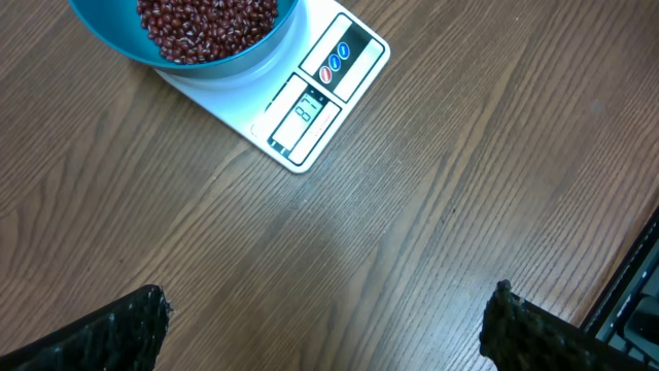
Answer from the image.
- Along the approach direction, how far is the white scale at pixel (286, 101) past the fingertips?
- Around 232 mm
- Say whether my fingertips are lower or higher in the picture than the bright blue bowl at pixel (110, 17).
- Lower
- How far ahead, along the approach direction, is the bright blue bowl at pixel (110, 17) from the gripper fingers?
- Around 200 mm
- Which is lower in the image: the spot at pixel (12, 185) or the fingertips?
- The fingertips
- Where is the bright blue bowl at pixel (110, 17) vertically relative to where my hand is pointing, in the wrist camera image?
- 77 mm up
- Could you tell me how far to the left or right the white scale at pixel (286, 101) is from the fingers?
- 40 mm to the left
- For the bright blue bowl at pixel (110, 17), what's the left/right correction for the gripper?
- 160 mm to the left
